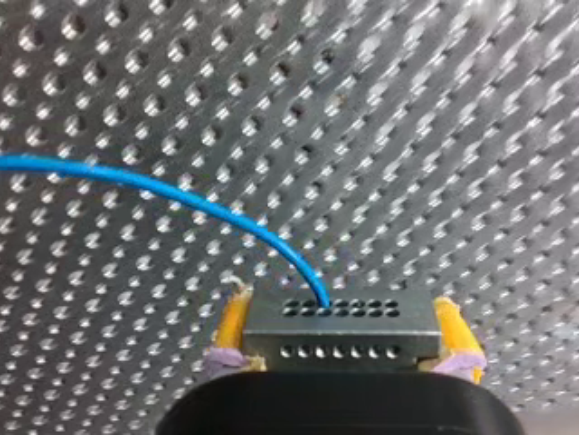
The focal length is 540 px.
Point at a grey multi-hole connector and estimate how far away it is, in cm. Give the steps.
Position in the image: (371, 334)
Endpoints: (245, 330), (438, 330)
Size in pixels = 438 − 245 = 193 px
Physical size ≈ 4.1 cm
Depth = focal length × physical size / size in pixels = 540 × 4.1 / 193 = 11.5 cm
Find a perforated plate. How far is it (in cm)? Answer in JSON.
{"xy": [464, 142], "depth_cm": 26.1}
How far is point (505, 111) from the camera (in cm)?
25.3
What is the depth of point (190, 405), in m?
0.082
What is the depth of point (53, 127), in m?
0.256
